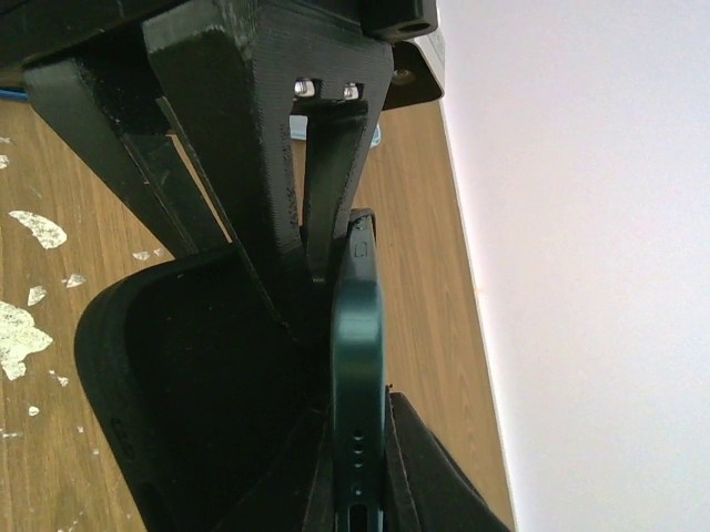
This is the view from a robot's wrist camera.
The distance between the lens and the spot at (310, 280) is 106 mm.
The distance between the lens and the spot at (38, 94) is 85 mm.
The distance between the lens and the spot at (10, 278) is 218 mm.
The distance between the lens and the spot at (393, 387) is 407 mm.
The distance between the lens and the spot at (509, 251) is 528 mm.
